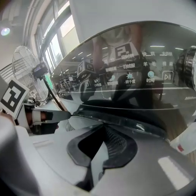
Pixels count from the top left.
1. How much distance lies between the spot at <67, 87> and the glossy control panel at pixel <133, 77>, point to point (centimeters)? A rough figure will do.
Roughly 19 cm.
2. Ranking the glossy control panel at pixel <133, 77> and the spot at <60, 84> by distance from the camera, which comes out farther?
The spot at <60, 84>.
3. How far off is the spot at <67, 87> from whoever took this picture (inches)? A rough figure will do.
Roughly 7 in.
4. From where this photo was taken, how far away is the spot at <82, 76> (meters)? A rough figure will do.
Roughly 0.12 m.
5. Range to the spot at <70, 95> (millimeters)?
Roughly 202 mm.
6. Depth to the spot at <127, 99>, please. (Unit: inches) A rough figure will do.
Roughly 4 in.
